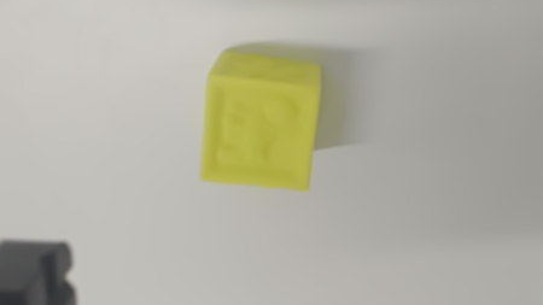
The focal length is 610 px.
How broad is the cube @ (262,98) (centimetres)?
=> I'd estimate 5 centimetres.
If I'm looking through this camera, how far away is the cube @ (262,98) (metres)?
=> 0.29 metres, roughly.
